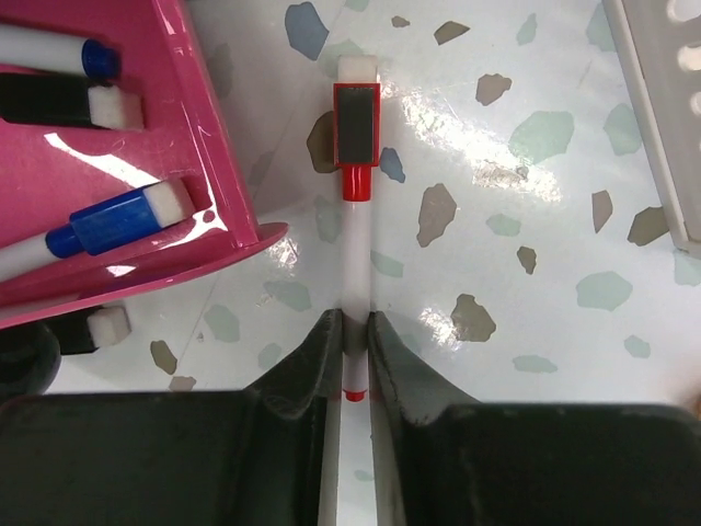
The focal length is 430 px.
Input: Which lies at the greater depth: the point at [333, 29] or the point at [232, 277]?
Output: The point at [232, 277].
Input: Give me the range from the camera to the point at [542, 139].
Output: 13.5 centimeters.
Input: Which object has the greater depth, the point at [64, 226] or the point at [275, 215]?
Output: The point at [275, 215].
